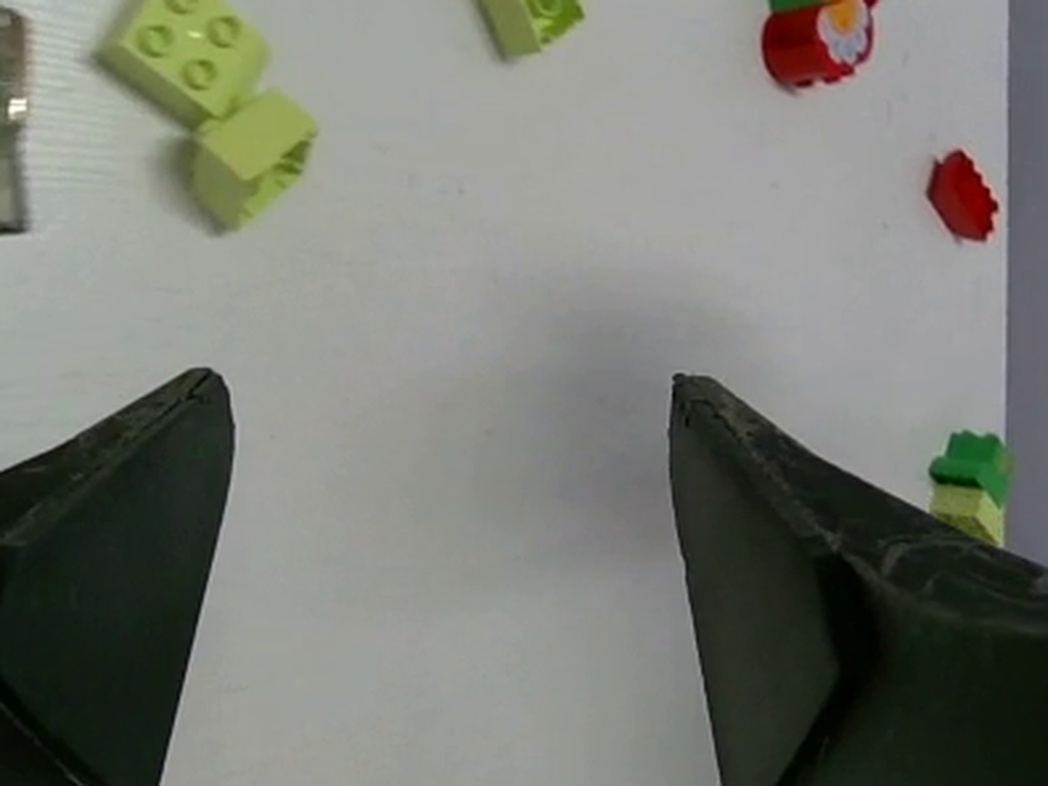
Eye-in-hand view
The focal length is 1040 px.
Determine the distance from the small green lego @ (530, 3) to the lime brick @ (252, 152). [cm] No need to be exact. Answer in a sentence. The vector from the small green lego @ (530, 3) to the lime brick @ (252, 152) has a length of 15cm.
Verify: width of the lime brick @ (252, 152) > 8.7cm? no
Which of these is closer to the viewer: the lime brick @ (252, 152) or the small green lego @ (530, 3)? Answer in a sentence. Looking at the lime brick @ (252, 152) and the small green lego @ (530, 3), the camera sits closer to the lime brick.
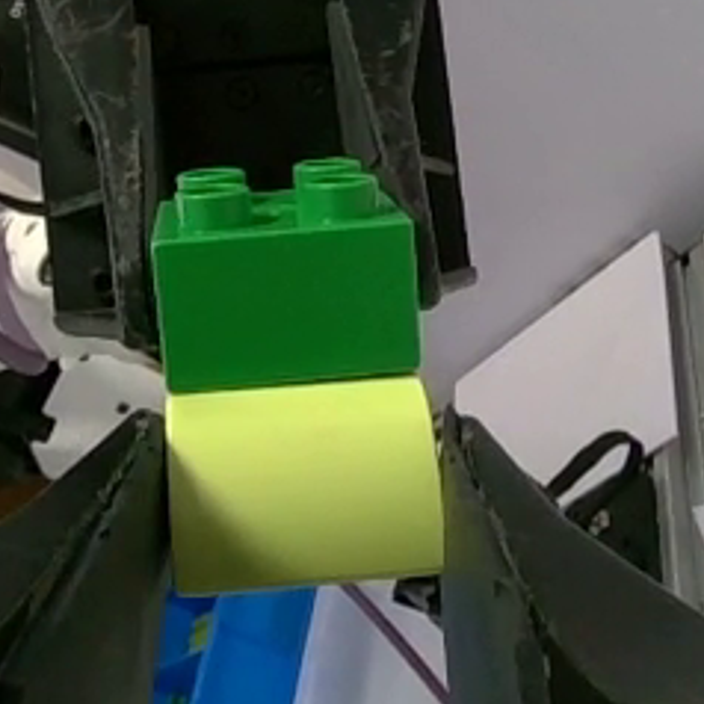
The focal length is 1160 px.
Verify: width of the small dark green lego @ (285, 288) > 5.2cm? no
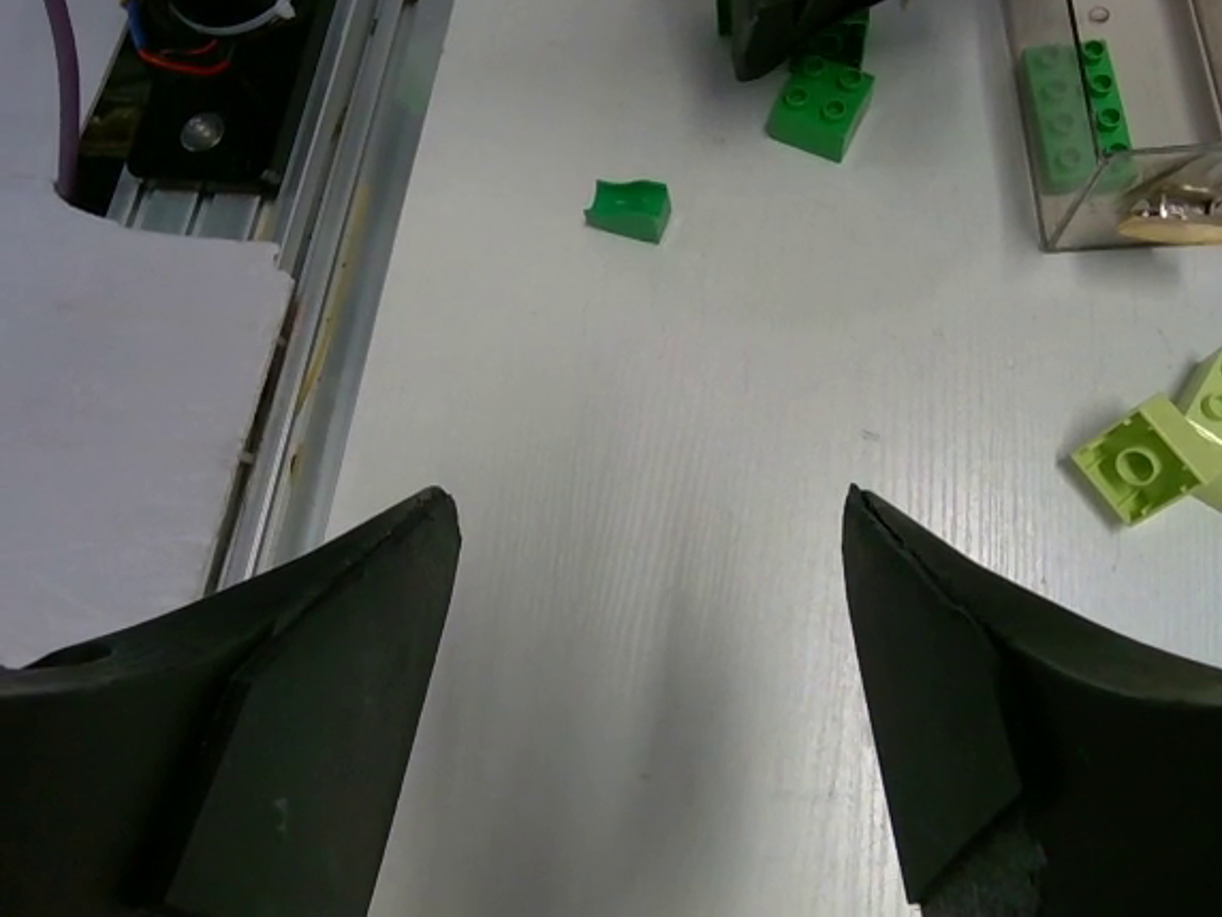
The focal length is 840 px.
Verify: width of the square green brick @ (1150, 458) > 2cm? yes
